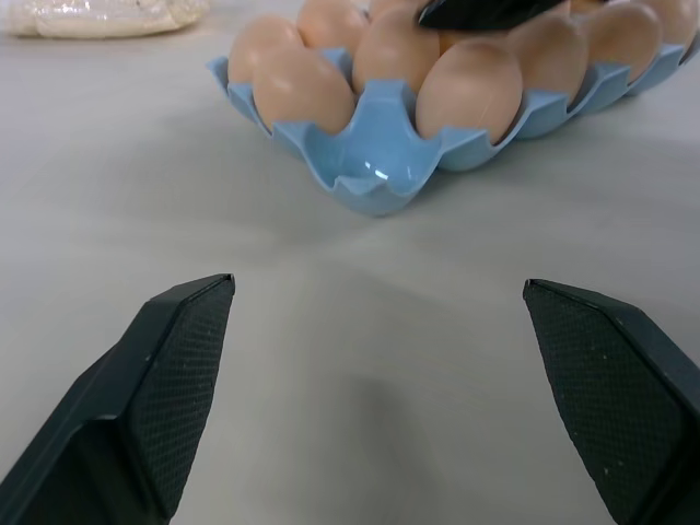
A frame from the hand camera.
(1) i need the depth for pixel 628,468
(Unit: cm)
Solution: 6.5
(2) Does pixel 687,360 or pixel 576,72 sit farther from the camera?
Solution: pixel 576,72
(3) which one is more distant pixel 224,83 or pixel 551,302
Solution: pixel 224,83
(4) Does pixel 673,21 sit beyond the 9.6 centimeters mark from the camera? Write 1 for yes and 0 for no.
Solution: 1
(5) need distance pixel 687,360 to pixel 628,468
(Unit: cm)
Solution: 1.9
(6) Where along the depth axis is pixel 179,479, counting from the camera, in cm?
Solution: 7.1
